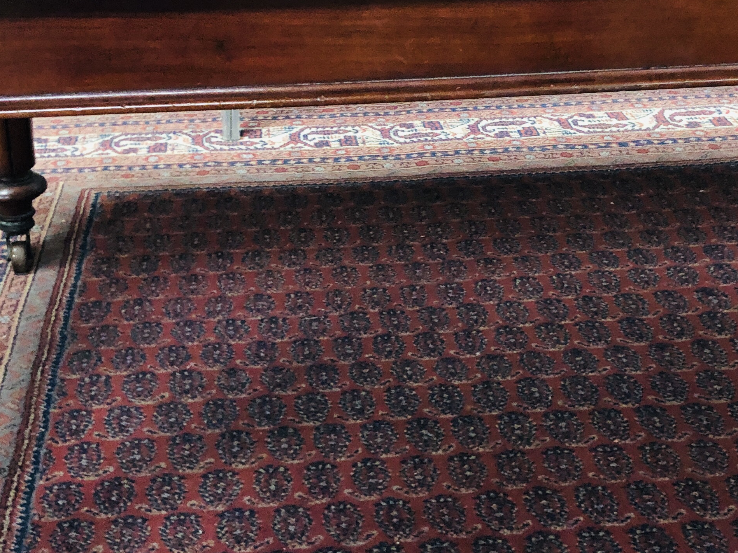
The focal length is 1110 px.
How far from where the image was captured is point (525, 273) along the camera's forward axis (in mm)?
2082

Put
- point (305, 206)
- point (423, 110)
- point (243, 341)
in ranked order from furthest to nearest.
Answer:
point (423, 110) → point (305, 206) → point (243, 341)

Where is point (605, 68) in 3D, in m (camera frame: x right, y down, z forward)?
(0.24, -0.22, 1.14)

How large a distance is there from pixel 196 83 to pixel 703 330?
114cm

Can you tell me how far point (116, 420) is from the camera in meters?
1.71

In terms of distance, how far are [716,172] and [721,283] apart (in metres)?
0.50

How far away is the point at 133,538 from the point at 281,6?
2.51 ft

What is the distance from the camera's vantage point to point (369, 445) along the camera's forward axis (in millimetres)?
1642

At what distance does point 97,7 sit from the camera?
1.05m

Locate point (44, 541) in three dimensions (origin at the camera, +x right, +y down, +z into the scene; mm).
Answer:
(-427, 350, 1473)

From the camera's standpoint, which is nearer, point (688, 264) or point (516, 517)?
point (516, 517)

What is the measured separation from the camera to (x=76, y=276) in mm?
2123

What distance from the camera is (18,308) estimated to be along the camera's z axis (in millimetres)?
2041

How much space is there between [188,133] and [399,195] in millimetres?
668

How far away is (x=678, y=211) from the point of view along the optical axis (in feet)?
7.59

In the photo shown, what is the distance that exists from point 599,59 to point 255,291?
3.41ft

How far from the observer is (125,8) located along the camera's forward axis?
105cm

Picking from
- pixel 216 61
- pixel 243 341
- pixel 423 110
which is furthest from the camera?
pixel 423 110

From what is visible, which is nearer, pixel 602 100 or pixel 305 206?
pixel 305 206

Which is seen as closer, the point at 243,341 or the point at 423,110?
the point at 243,341

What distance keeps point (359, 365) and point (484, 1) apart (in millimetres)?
850

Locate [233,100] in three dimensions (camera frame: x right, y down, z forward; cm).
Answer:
(-13, -17, 109)

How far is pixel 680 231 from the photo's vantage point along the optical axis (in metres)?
2.23
